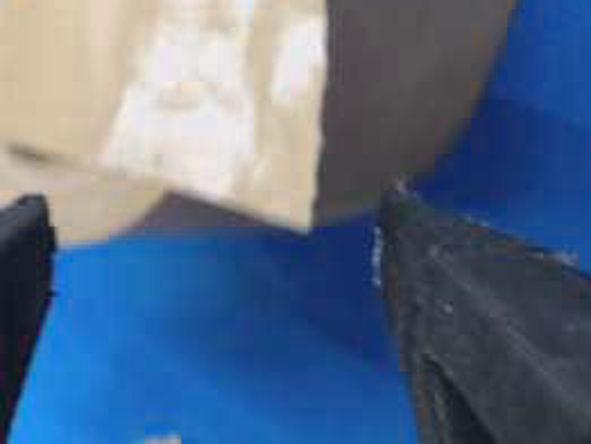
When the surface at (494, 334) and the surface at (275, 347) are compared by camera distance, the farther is the surface at (275, 347).
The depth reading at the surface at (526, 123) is 20.0 cm.
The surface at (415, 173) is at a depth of 21.3 cm.
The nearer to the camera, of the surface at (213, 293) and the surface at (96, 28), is the surface at (96, 28).
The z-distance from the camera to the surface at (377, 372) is 22.2 cm.
